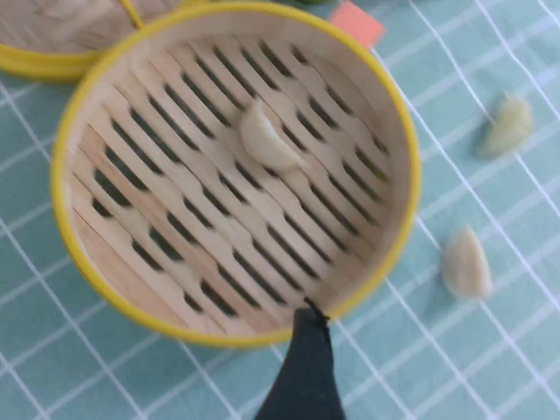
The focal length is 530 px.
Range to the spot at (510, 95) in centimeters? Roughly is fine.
42
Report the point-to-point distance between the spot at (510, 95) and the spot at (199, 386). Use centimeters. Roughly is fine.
32
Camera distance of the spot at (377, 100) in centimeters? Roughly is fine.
35
